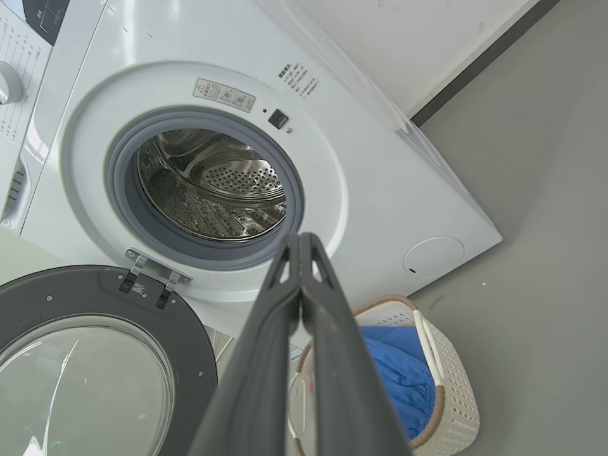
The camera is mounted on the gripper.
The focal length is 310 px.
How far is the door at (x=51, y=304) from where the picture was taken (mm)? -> Around 508 millimetres
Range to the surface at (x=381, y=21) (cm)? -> Around 85.6 centimetres
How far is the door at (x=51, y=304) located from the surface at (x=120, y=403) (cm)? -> Around 20.4 centimetres
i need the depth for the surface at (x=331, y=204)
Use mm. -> Around 546 millimetres
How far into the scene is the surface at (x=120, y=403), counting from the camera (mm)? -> Around 523 millimetres
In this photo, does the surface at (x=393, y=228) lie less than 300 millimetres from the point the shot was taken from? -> No
